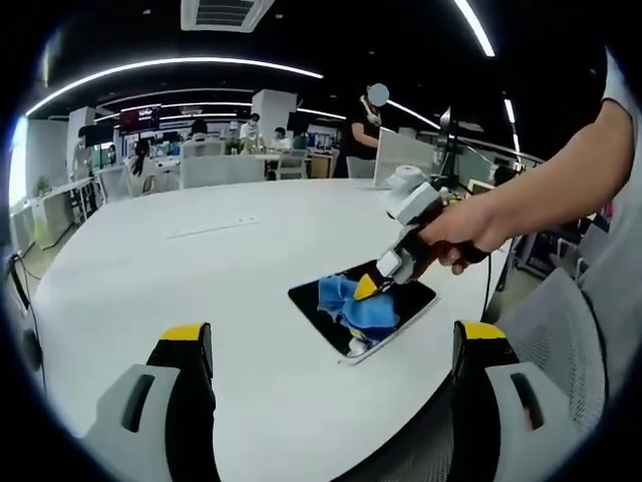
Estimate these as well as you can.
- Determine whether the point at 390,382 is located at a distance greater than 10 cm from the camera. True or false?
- True
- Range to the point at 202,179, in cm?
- 114.3 cm
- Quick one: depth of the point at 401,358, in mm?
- 239 mm
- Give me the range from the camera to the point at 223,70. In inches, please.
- 130.7 in
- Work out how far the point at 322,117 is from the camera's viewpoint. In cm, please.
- 486.0 cm
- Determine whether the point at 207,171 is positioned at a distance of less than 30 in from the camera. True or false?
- False
